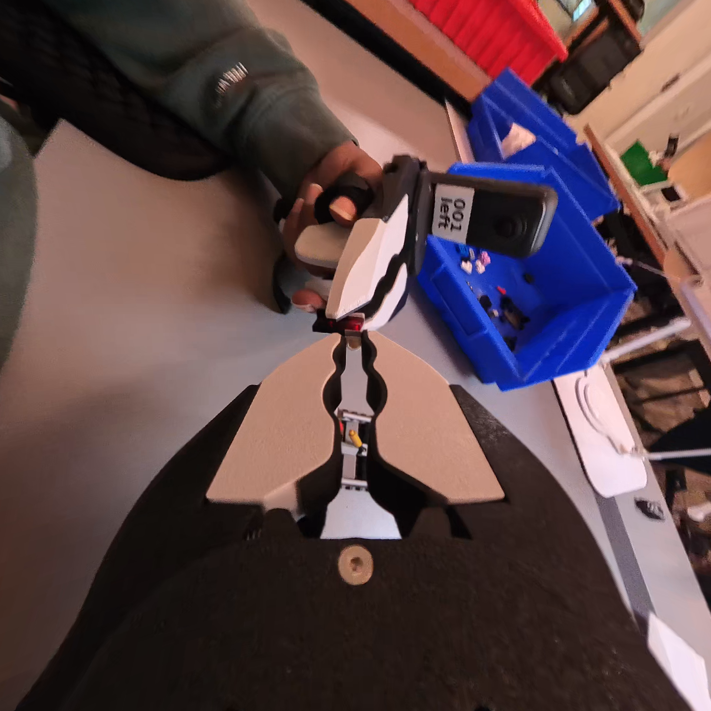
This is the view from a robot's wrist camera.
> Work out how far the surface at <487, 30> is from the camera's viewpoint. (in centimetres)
56.4 cm
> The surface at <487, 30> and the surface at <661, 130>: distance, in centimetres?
500.8 cm
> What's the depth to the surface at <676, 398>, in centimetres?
268.2 cm
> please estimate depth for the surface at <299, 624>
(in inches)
1.7 in
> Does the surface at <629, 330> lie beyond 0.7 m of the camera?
yep
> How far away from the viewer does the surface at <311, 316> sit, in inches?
10.0 in
